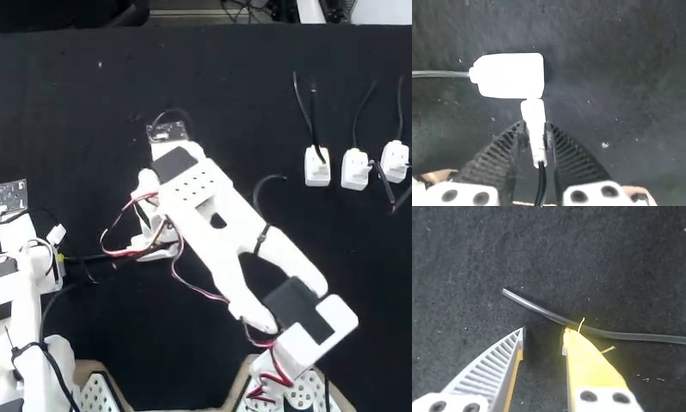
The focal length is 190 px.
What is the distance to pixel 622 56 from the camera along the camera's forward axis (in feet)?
0.49

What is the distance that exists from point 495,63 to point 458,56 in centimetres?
3.4

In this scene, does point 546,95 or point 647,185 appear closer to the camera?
point 546,95

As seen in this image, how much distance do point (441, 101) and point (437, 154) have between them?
0.234 ft

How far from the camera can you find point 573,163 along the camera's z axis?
93mm

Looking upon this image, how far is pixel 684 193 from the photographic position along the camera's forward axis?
23.2 cm

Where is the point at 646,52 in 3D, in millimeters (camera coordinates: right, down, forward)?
(75, -35, 147)

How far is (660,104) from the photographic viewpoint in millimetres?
169

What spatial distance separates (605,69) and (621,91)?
0.03 metres

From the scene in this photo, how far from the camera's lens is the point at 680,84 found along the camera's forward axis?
0.16 m

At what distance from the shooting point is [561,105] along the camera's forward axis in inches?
6.86

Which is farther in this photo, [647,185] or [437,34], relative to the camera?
[647,185]

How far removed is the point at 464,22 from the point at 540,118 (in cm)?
8.8

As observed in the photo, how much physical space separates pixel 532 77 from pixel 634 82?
0.08 meters

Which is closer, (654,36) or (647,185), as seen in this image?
(654,36)

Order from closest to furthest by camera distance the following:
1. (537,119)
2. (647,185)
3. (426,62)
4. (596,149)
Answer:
(537,119) → (426,62) → (596,149) → (647,185)

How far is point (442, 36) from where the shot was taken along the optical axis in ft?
0.48

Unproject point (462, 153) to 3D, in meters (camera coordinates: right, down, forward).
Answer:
(-0.091, 0.058, 0.210)

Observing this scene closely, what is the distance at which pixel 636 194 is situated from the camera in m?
0.24

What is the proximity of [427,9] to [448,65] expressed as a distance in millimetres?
42

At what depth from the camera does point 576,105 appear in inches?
6.84

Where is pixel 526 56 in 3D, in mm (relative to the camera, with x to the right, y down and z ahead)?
(-15, -31, 143)

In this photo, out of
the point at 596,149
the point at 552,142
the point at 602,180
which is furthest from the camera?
the point at 596,149
